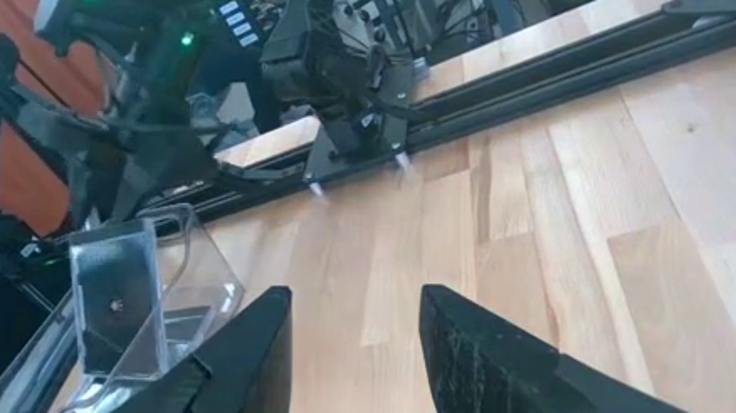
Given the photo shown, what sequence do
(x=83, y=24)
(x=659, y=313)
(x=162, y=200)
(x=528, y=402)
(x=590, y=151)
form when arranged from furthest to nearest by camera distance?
(x=162, y=200) > (x=590, y=151) > (x=83, y=24) > (x=659, y=313) > (x=528, y=402)

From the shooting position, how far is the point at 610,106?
1.710 feet

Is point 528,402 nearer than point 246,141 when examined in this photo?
Yes

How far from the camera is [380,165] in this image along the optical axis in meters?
0.627

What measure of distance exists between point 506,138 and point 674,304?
251 millimetres

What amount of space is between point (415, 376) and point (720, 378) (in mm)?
176

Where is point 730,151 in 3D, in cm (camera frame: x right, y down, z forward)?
(25.8, -3.9, 41.8)

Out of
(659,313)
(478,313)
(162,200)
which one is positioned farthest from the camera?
(162,200)

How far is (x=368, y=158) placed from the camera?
60.6 centimetres

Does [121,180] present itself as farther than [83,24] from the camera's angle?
Yes

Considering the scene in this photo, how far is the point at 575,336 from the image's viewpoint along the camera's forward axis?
357mm

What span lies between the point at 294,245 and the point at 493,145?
22.8 centimetres

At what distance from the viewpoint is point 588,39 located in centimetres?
58.2

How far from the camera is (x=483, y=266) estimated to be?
1.443ft

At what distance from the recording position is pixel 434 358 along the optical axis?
0.329 ft

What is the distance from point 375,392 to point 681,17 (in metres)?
0.448

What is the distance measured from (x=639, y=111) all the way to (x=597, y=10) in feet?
0.730

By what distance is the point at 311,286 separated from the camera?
0.519 m

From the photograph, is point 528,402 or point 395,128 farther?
point 395,128

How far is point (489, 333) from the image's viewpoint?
0.274 feet

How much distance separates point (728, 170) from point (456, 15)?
2.132 metres

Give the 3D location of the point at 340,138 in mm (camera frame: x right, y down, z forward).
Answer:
(-33, -76, 619)

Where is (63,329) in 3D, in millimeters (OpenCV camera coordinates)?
(-383, 155, 642)
